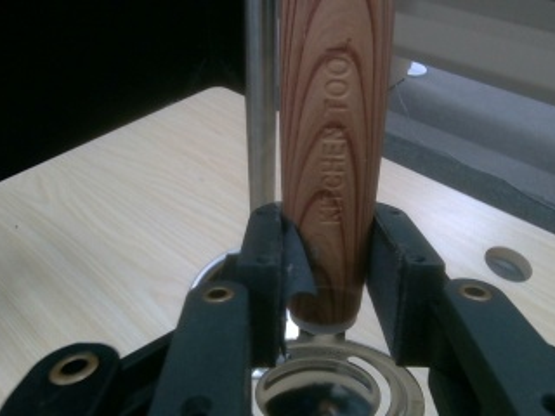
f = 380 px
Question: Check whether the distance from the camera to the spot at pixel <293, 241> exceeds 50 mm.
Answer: yes

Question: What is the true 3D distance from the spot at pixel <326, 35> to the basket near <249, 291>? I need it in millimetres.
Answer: No basket in view, so I can't say.

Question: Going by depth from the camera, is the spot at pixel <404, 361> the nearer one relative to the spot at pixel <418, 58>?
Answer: yes

